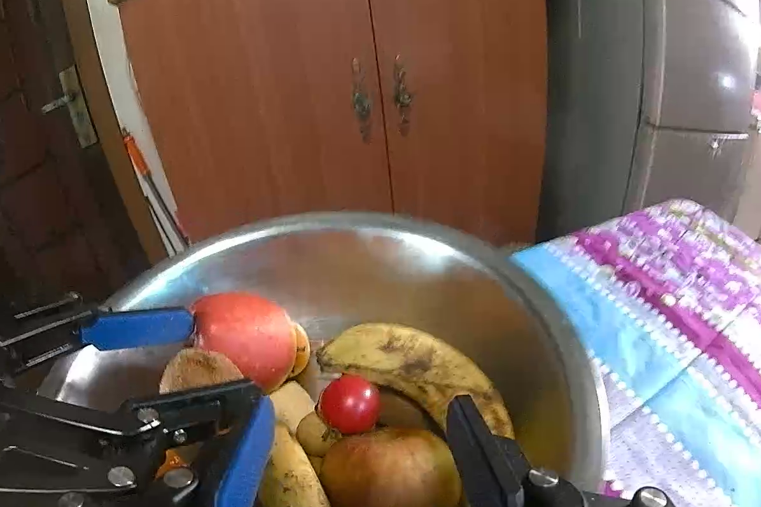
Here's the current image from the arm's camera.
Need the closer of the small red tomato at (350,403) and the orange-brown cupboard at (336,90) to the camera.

the small red tomato

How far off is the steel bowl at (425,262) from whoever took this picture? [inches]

around 9.5in

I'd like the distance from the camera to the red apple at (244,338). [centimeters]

around 19.2cm

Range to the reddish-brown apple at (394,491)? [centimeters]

around 13.7cm

